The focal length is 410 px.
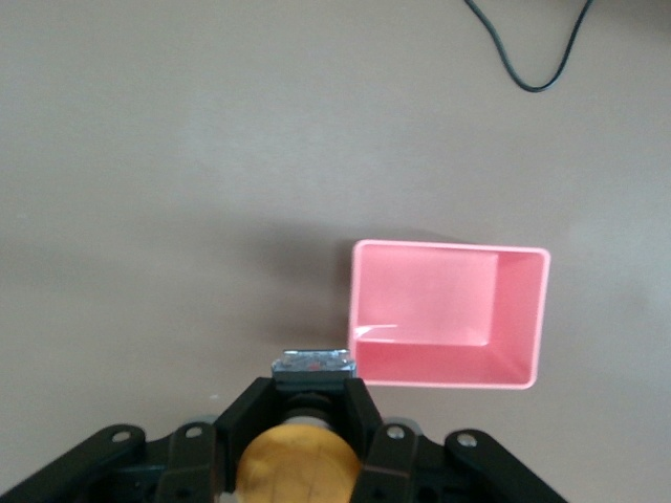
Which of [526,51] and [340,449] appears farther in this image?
[526,51]

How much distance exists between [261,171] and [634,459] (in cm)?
45.5

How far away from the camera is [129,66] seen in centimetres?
33.4

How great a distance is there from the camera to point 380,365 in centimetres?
33.3

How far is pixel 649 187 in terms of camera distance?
36.4 cm

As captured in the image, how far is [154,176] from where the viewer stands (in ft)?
1.14

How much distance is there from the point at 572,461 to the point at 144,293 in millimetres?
439

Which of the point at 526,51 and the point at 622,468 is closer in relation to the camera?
the point at 526,51

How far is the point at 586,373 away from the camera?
0.39 meters

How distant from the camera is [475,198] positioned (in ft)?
1.18

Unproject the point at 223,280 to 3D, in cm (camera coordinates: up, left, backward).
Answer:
(-2.4, 10.1, -36.0)

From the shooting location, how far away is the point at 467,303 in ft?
1.21

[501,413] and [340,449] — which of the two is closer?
[340,449]

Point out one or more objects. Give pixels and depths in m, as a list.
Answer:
- yellow button (295, 467): 0.117 m

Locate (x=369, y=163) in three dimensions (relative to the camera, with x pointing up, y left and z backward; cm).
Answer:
(7.7, -2.7, -35.2)

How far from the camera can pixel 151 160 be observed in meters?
0.34

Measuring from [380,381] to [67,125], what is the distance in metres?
0.33

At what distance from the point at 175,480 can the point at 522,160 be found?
0.36m
